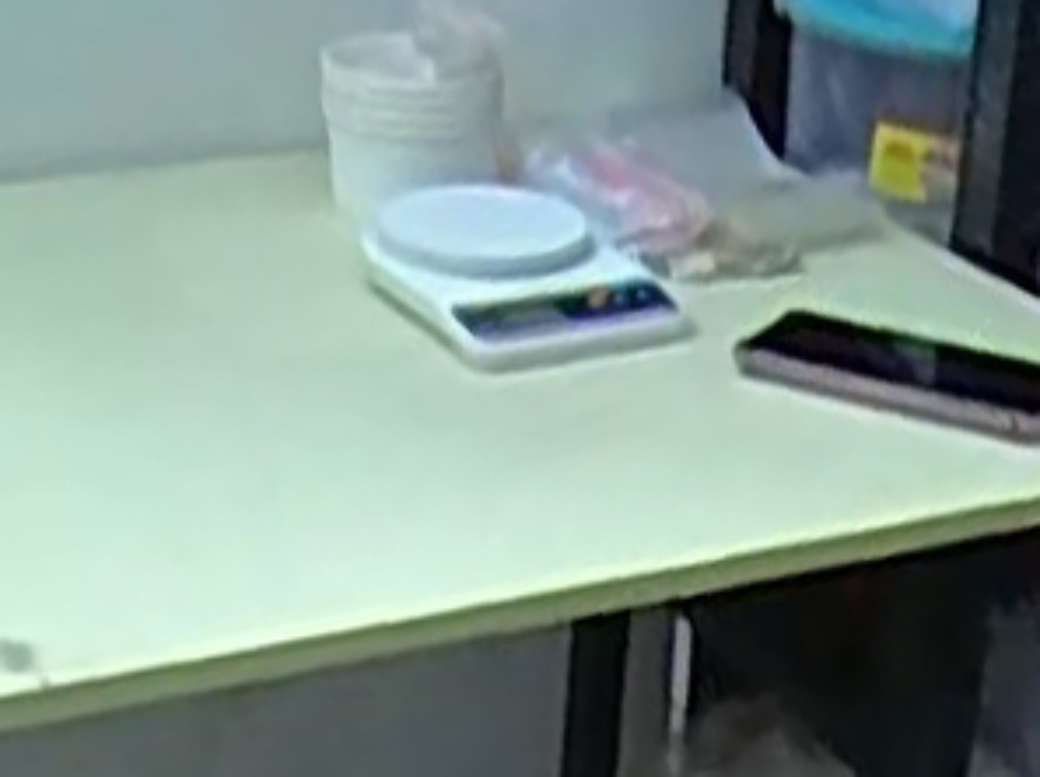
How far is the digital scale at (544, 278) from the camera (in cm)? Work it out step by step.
Endpoints: (361, 228), (690, 330)
True size ≈ 18.5 cm
Apparent size = √((690 − 361)² + (330 − 228)²) = 344 px
Focal length ≈ 2410 px
Depth = focal length × true size / apparent size = 2410 × 18.5 / 344 = 129.6 cm
